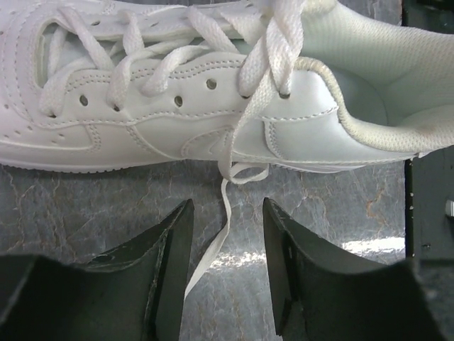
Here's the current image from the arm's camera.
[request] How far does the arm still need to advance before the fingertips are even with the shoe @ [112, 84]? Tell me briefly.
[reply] Looking down the gripper's axis, the fingertips are behind the shoe @ [112, 84] by 0.4 in.
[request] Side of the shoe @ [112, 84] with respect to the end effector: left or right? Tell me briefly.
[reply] To reach the shoe @ [112, 84], the hand has to go left.
